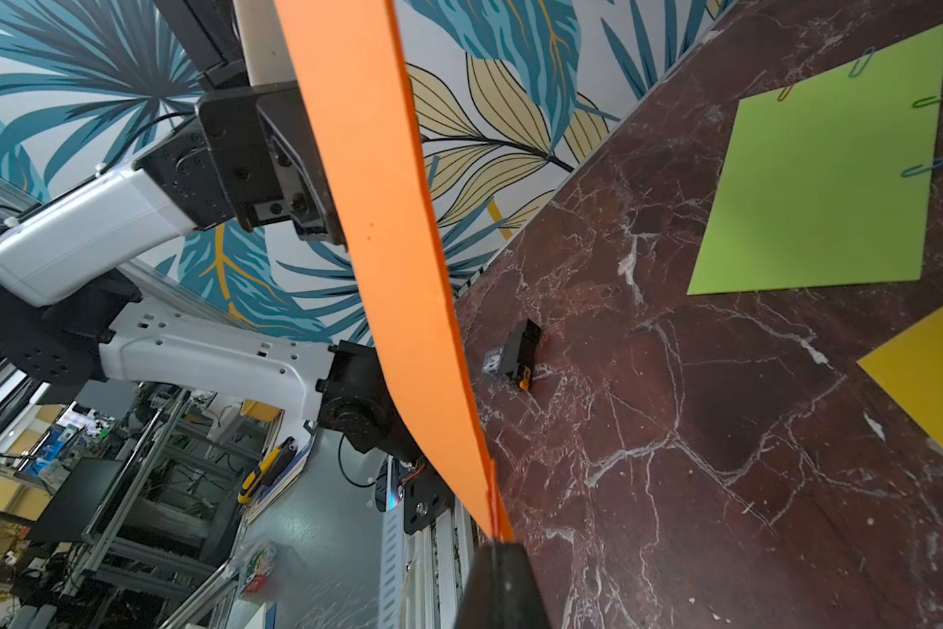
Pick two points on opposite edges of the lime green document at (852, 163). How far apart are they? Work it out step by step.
Physical size ≈ 15.9 cm
Edges: (728, 149), (930, 172)
Apparent size = √((930 − 728)² + (172 − 149)²) = 203 px
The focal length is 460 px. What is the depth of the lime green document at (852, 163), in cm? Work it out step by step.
Distance = focal length × physical size / apparent size = 460 × 15.9 / 203 = 36.0 cm
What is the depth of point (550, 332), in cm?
50.1
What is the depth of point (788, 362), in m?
0.299
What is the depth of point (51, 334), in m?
0.378
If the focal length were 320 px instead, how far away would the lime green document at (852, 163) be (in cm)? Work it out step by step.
Distance = focal length × physical size / apparent size = 320 × 15.9 / 203 = 25.1 cm
